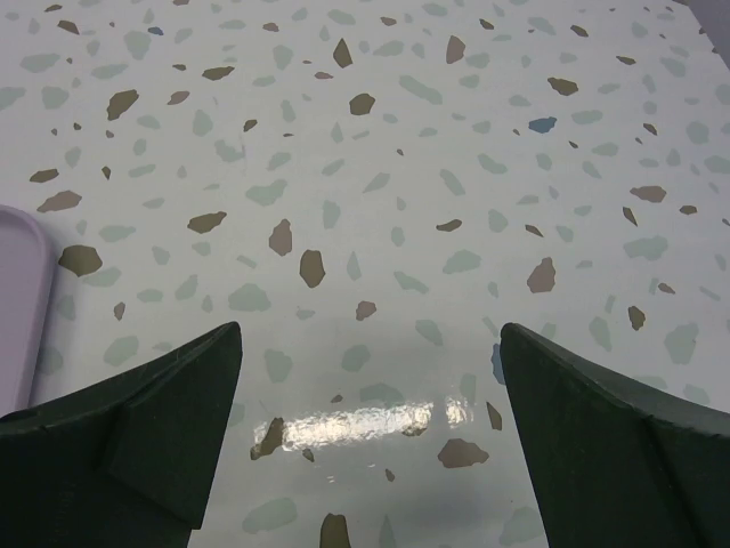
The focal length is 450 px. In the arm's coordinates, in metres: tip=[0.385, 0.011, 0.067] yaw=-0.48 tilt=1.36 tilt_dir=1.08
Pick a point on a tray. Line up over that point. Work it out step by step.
Tray: at (14, 314)
Going straight down, the gripper lands at: (366, 380)
Offset right in the image ≈ -0.160 m
Offset up in the image ≈ 0.026 m
Image right, in the arm's axes = (cos(yaw), sin(yaw)) = (cos(-0.48), sin(-0.48)) = (0.887, -0.462)
Image up, in the arm's axes = (-sin(yaw), cos(yaw)) = (0.462, 0.887)
Move = offset right × image right + offset up × image up = -0.160 × (0.887, -0.462) + 0.026 × (0.462, 0.887) = (-0.130, 0.097) m
New position = tip + move = (0.385, 0.011) + (-0.130, 0.097) = (0.255, 0.108) m
Distance to move = √((-0.130)² + 0.097²) = 0.162 m
Lined up to begin with (within 0.02 m)? 0.162 ≥ 0.02, so no
